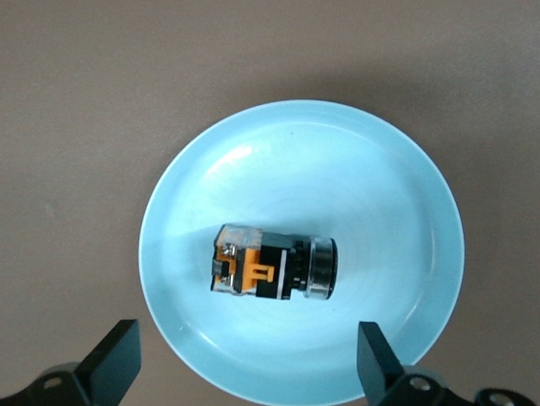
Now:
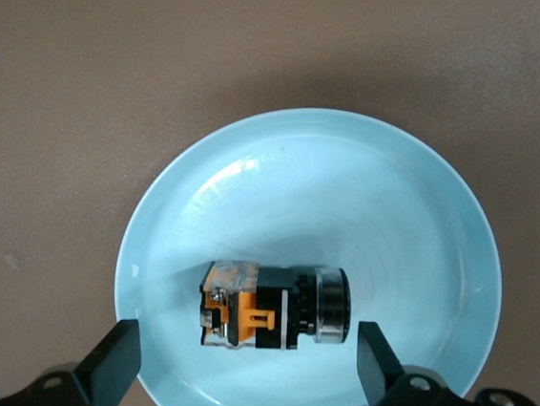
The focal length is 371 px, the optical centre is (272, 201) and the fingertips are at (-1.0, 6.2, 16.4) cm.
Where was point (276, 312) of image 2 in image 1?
[276, 267]
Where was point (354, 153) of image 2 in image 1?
[352, 142]
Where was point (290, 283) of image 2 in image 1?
[289, 245]
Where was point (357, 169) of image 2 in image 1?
[353, 156]
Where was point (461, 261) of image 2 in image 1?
[433, 243]
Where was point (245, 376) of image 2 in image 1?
[244, 323]
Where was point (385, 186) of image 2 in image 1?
[376, 174]
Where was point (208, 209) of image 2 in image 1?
[223, 179]
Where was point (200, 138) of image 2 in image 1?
[222, 119]
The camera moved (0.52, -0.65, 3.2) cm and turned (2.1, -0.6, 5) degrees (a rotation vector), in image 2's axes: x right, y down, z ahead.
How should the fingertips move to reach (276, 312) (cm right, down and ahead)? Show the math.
Same point in image 1: (276, 267)
Lens distortion: small
With the camera's turn undone = (276, 267) rotated by (-2.1, 0.6, -5) degrees = (286, 280)
Parallax in y = 280 - 312 = -32 px
Pixels from centre = 280 - 201 = 79 px
Depth = (focal length * move down - pixels from centre * move ahead) / parallax = (371 * (-0.65) - 79 * 3.2) / (-32) = (-241.15 - 252.8) / (-32) = -493.95 / (-32) = 15.4 cm
Right of the camera = (x - centre x) * depth / focal length = (276 - 272) * 15.4 / 371 = 0.2 cm
Down from the camera = (y - centre y) * depth / focal length = (312 - 201) * 15.4 / 371 = 4.6 cm
From the fingertips = (right, down, depth) - fingertips = (0.2, 4.6, 15.4) - (-1.0, 6.2, 16.4) = (1.2, -1.6, -1.0) cm
Is that point where the fingertips would close? maybe
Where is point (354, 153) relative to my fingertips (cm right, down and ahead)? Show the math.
Same point in image 1: (352, 142)
Lens distortion: small
With the camera's turn undone = (352, 142) rotated by (-2.1, 0.6, -5) degrees = (351, 149)
Parallax in y = 149 - 153 = -4 px, too small to triangulate
Estimated depth ~ 16.9 cm
Right of the camera = (x - centre x) * depth / focal length = (354 - 272) * 16.9 / 371 = 3.7 cm
Down from the camera = (y - centre y) * depth / focal length = (153 - 201) * 16.9 / 371 = -2.2 cm
From the fingertips = (right, down, depth) - fingertips = (3.7, -2.2, 16.9) - (-1.0, 6.2, 16.4) = (4.7, -8.4, 0.5) cm
Is that point where the fingertips would close? no
